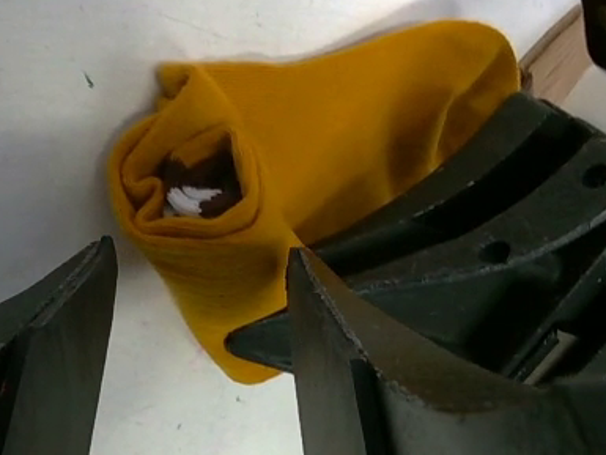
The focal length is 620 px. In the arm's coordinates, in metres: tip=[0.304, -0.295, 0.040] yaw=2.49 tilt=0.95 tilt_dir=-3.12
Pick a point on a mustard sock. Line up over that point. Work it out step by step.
Mustard sock: pixel (332, 133)
Spot straight below the gripper: (187, 252)
Gap right in the image ≈ 0.082 m
Gap up in the image ≈ 0.012 m
Image right, in the arm's axes = (cos(yaw), sin(yaw)) = (cos(2.49), sin(2.49)) = (-0.795, 0.606)
Image up, in the arm's axes = (-sin(yaw), cos(yaw)) = (-0.606, -0.795)
Move = gap right × image right + gap up × image up = 0.082 × (-0.795, 0.606) + 0.012 × (-0.606, -0.795) = (-0.072, 0.040) m
Goal = tip + move = (0.304, -0.295) + (-0.072, 0.040) = (0.232, -0.255) m
Distance to move = √((-0.072)² + 0.040²) = 0.082 m
Lined up already (within 0.02 m)? 0.082 ≥ 0.02, so no
